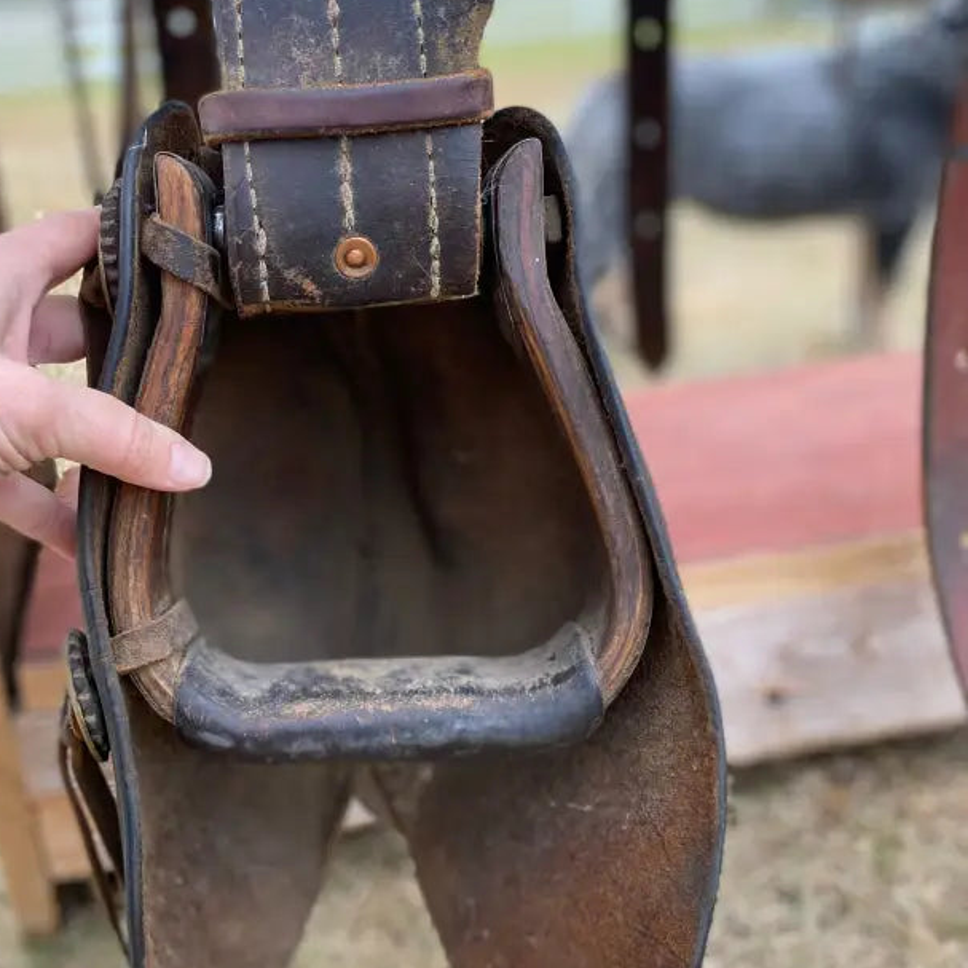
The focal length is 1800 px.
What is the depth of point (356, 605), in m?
0.700
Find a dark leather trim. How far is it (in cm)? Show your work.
Location: (346, 109)
Edge pixels: (200, 118), (493, 96)
Apparent size = √((493 − 200)² + (118 − 96)²) = 294 px
True size ≈ 8.3 cm
Depth = focal length × true size ÷ apparent size = 1800 × 8.3 ÷ 294 = 50.8 cm
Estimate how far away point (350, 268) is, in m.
0.516
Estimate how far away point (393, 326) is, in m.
0.648
